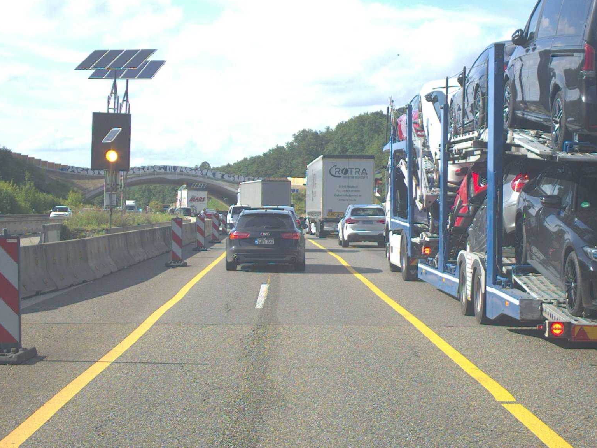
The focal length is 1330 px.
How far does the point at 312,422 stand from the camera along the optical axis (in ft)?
31.1

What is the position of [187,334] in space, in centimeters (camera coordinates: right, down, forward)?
(-130, 128, 1560)

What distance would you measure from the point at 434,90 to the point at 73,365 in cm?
1533

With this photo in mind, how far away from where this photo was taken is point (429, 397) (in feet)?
35.3

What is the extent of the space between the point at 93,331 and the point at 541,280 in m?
5.35

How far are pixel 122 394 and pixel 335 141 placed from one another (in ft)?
177

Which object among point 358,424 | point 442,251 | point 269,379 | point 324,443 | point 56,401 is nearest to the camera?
point 324,443

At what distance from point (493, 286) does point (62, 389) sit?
25.3 ft

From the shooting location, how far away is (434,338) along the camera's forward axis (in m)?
15.5

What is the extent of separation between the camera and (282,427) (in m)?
9.12

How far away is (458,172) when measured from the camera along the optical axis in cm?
2454

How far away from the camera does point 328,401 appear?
34.2 ft

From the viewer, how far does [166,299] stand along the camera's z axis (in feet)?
69.4

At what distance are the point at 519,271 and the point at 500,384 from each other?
14.8ft

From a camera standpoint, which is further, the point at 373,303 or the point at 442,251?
the point at 442,251

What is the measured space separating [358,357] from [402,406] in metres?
3.08

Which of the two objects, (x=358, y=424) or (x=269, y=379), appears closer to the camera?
(x=358, y=424)

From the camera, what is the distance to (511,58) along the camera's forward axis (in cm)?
1565

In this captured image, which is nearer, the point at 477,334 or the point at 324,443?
the point at 324,443

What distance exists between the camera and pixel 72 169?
12.8 meters

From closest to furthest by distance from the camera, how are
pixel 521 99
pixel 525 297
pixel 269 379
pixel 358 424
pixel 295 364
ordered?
1. pixel 358 424
2. pixel 269 379
3. pixel 295 364
4. pixel 525 297
5. pixel 521 99

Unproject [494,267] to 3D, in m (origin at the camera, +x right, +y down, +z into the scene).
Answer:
(2.48, 0.55, 16.85)

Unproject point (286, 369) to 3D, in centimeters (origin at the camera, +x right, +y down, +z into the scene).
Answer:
(-11, 135, 1247)
